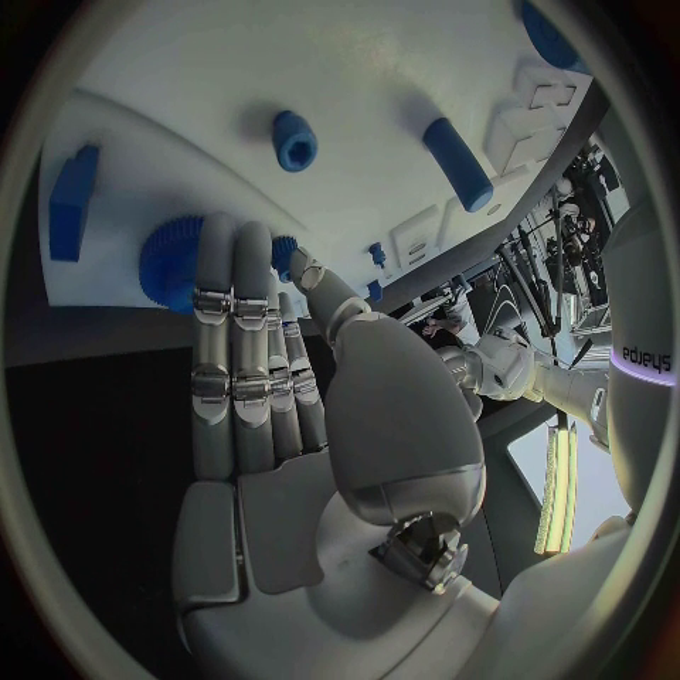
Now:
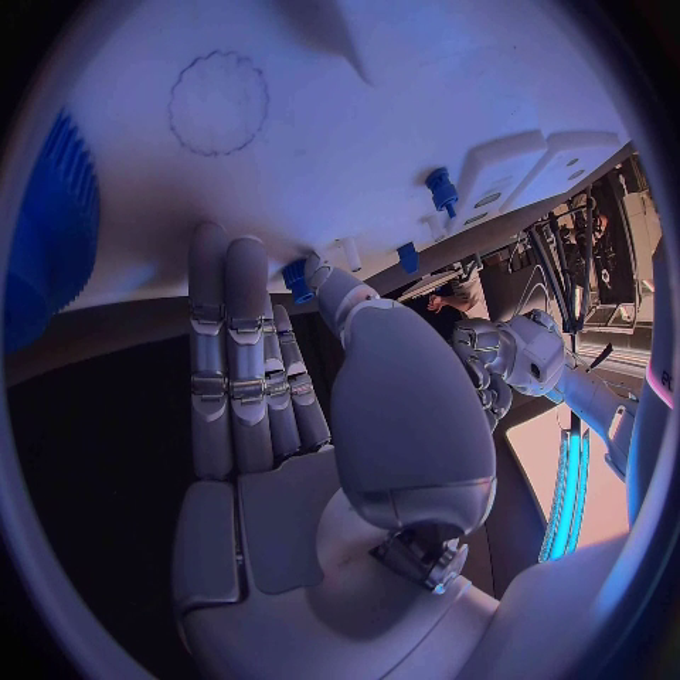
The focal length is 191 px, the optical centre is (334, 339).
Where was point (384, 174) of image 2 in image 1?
[343, 254]
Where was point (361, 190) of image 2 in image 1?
[333, 262]
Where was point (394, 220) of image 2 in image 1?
[357, 271]
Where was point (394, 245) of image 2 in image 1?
[364, 282]
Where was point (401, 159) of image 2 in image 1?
[349, 247]
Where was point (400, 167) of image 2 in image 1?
[350, 250]
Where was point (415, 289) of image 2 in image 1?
[410, 315]
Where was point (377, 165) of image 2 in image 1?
[338, 252]
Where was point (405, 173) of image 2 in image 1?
[354, 251]
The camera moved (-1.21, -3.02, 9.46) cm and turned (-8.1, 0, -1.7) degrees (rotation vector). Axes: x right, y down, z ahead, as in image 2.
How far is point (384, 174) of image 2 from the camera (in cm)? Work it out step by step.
Match in image 1: (343, 254)
Lens distortion: too large to triangulate
Depth by eye ≈ 7.4 cm
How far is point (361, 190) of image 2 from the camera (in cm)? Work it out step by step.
Match in image 1: (333, 262)
Lens distortion: too large to triangulate
Depth by eye ≈ 8.1 cm
